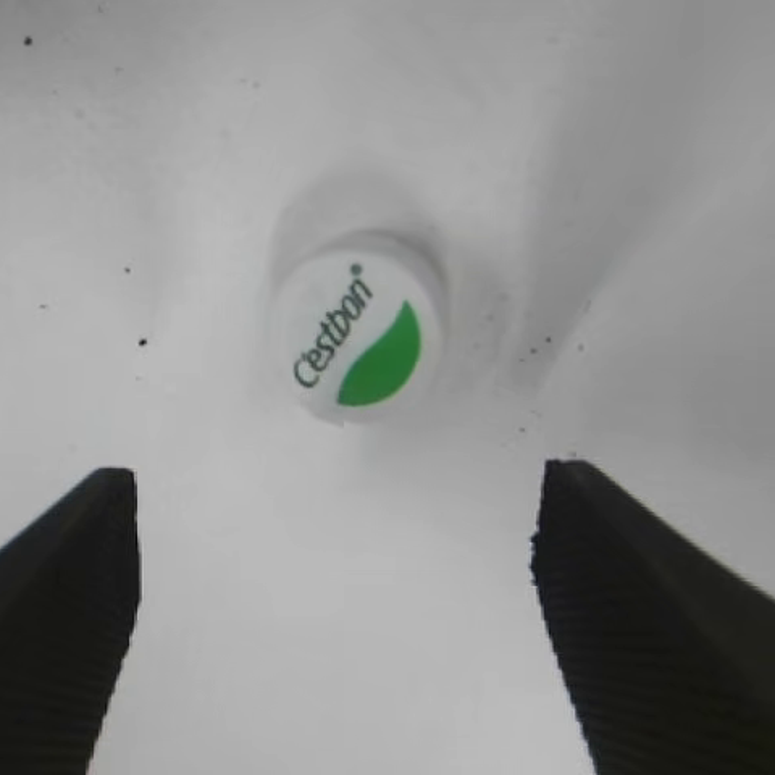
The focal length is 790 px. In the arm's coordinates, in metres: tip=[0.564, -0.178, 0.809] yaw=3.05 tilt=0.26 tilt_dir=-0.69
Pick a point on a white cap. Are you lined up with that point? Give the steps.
White cap: pixel (359, 331)
Going straight down, the gripper lands at: (369, 452)
Offset right in the picture: about 0.000 m
Offset up in the picture: about 0.026 m
Picture right, in the arm's axes = (cos(yaw), sin(yaw)) = (cos(3.05), sin(3.05)) = (-0.996, 0.091)
Picture up, in the arm's axes = (-sin(yaw), cos(yaw)) = (-0.091, -0.996)
Move = offset right * picture right + offset up * picture up = 0.000 * (-0.996, 0.091) + 0.026 * (-0.091, -0.996) = (-0.002, -0.026) m
New position = tip + move = (0.564, -0.178) + (-0.002, -0.026) = (0.562, -0.204) m
Length of the move = sqrt((-0.002)^2 + (-0.026)^2) = 0.026 m
Lined up (within 0.02 m)? 0.026 >= 0.02, so no
